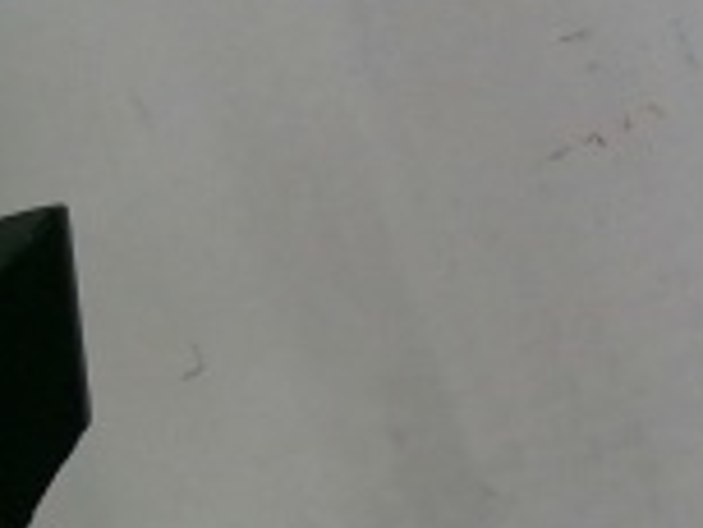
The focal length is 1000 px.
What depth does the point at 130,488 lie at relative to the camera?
252 millimetres

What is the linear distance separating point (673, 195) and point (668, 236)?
1.1cm

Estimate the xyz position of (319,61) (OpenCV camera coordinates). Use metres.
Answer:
(-0.008, -0.051, 0.252)

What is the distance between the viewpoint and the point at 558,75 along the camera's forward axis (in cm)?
25.7

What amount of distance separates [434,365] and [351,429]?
0.026 m

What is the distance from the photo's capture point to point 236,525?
254 mm

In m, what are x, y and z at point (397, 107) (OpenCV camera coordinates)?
(0.012, -0.040, 0.254)

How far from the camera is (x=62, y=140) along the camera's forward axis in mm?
248

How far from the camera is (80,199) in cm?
24.9

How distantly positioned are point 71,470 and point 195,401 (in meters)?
0.034

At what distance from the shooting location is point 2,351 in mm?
86

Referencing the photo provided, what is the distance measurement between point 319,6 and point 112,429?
117 millimetres

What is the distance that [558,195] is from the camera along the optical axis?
0.258 m

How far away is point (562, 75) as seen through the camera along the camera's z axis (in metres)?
0.257

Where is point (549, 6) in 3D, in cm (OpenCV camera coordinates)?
(5.2, -6.8, 25.6)

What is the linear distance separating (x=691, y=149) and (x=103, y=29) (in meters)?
0.155

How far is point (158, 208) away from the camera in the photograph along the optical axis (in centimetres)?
25.0

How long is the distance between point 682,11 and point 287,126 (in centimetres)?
11.0
